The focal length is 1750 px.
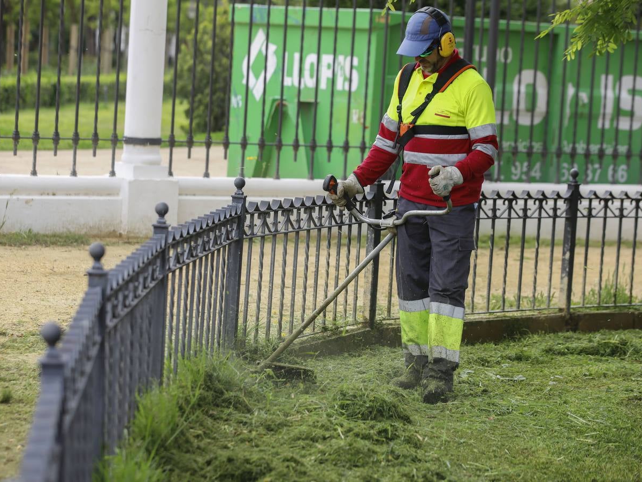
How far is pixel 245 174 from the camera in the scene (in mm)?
19494

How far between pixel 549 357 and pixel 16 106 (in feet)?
18.9

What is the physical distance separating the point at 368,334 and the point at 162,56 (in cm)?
521

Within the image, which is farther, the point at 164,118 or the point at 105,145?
the point at 164,118

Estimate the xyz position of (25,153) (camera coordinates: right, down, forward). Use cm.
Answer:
(-453, -134, 2686)

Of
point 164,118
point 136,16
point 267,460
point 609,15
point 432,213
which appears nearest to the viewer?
point 267,460

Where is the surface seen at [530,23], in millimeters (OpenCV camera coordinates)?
(2472, -2560, 20597)

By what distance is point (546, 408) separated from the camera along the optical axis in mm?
8970

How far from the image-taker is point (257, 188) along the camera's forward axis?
16820mm

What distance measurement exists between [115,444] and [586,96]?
1551 cm

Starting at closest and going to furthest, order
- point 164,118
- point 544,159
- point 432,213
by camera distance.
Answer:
point 432,213
point 544,159
point 164,118

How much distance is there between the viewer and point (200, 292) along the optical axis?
792cm

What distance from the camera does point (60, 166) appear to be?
78.7 feet

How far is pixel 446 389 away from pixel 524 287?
6.11 meters

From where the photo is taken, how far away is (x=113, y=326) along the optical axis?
572 centimetres

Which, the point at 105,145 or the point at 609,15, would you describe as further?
the point at 105,145

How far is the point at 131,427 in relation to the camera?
6352 mm

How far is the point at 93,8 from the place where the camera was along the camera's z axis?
61.9 metres

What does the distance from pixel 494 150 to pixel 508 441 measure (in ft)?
5.05

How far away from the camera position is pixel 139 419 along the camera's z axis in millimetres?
6337

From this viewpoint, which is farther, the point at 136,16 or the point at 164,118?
the point at 164,118

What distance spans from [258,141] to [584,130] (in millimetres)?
5186

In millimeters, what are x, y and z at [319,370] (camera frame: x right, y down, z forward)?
(-10, 699, 9414)
